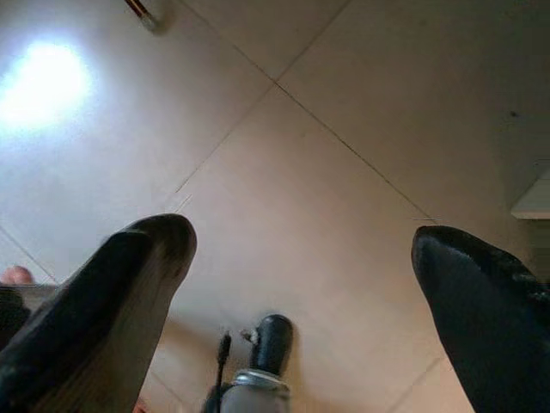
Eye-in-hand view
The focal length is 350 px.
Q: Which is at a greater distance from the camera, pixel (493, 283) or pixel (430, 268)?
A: pixel (430, 268)
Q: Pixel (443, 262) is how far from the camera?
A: about 3.3 in
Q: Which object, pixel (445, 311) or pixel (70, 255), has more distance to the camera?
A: pixel (70, 255)
